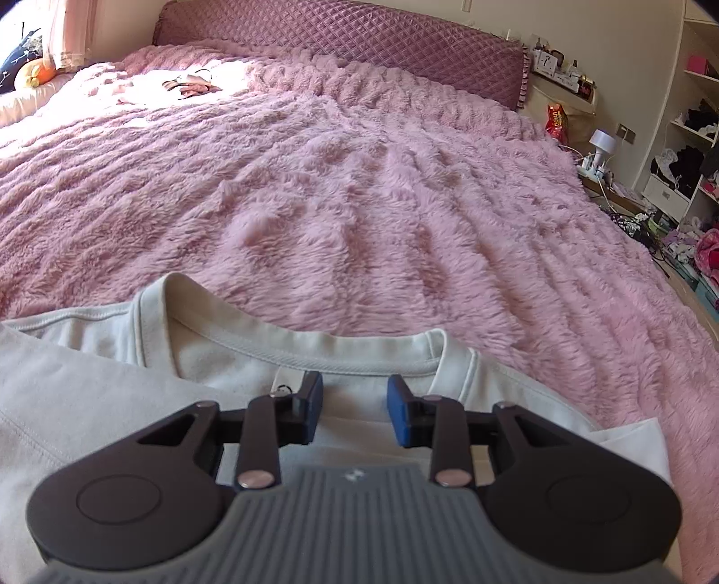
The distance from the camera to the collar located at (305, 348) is 178 millimeters.
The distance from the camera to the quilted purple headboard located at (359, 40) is 1230 millimeters.
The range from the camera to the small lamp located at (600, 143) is 891 millimeters.
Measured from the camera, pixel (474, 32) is 1177 millimeters away.
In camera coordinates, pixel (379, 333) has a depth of 199 millimeters.
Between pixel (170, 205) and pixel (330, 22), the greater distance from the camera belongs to pixel (330, 22).
